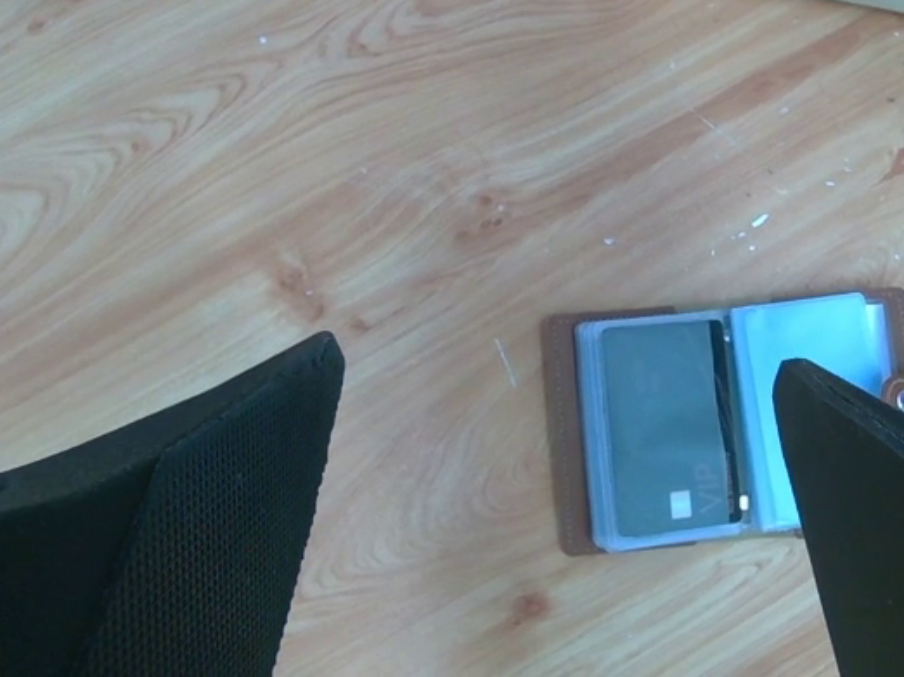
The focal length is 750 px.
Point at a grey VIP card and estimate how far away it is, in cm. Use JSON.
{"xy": [667, 400], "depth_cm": 31.3}
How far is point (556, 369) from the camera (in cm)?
32.5
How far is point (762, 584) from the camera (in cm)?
32.4
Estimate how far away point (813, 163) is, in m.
0.348
